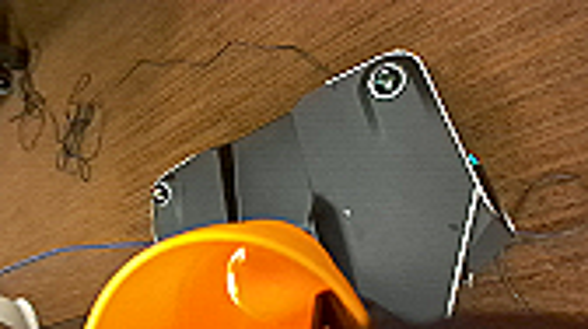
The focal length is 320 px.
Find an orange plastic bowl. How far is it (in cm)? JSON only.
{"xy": [267, 271], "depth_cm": 16.5}
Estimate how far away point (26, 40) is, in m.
1.55
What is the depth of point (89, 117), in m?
1.24
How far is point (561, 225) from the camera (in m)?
0.57
